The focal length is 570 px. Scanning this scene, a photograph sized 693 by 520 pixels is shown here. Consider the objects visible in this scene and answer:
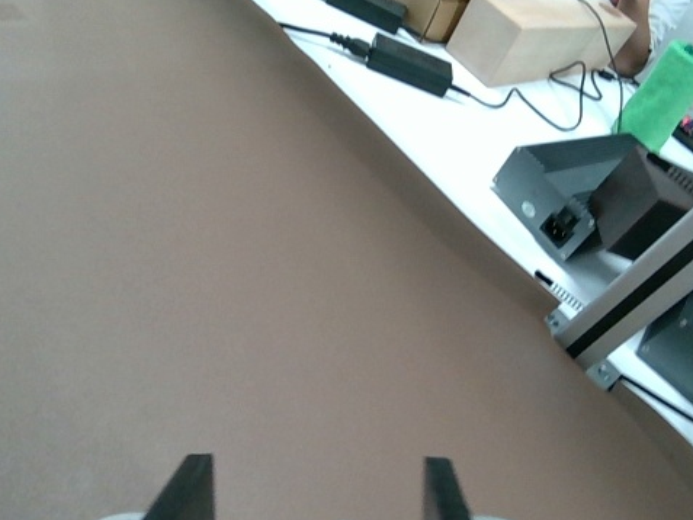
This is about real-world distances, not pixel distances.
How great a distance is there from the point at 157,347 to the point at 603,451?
32.2cm

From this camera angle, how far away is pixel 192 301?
368 mm

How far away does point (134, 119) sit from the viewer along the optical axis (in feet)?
1.516

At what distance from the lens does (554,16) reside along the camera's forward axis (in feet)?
2.601

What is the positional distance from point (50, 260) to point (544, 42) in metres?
0.700

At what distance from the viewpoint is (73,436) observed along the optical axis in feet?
0.946

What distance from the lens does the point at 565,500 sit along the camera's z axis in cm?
36.8

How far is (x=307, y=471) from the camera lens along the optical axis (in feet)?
1.049

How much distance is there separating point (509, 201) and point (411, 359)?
262 mm

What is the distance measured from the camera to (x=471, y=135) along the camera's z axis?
66.7 centimetres

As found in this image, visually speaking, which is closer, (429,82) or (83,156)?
(83,156)

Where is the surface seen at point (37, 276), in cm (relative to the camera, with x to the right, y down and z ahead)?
(-18.7, 1.0, 34.0)

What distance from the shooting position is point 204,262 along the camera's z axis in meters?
0.393

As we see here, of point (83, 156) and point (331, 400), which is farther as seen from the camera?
point (83, 156)

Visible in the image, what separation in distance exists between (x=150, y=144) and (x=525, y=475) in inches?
14.59

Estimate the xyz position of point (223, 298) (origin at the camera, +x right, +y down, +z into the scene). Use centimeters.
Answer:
(-8.3, 2.6, 37.8)

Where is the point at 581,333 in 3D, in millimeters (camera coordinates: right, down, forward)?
(186, 58, 440)

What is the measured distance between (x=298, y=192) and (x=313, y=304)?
116mm

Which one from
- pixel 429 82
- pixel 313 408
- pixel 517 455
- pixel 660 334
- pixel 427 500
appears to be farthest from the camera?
pixel 429 82

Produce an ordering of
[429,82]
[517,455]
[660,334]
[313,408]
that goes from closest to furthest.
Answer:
[313,408]
[517,455]
[660,334]
[429,82]

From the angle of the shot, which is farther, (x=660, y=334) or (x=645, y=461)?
(x=660, y=334)

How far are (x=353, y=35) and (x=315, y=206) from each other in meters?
0.356

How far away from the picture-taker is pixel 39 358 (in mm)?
308
